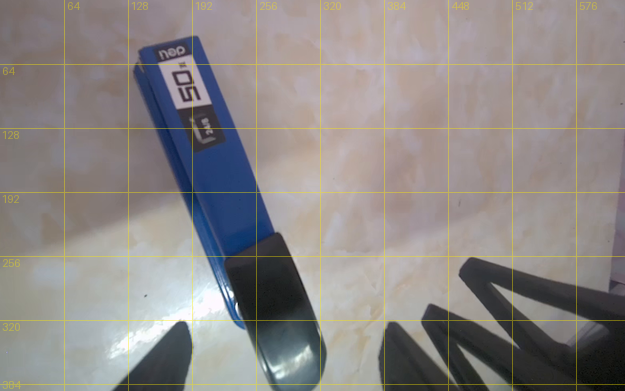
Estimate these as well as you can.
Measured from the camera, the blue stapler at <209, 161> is 98 mm away.
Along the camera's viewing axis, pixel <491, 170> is 266 mm out.
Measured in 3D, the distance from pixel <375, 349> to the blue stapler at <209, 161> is 207 mm.
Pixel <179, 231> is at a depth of 140 mm.
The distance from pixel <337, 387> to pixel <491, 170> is 221 mm.
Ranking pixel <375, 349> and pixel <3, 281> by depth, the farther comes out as pixel <375, 349>.
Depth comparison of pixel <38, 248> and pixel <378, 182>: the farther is pixel <378, 182>.
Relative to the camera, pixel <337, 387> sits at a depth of 219 mm.
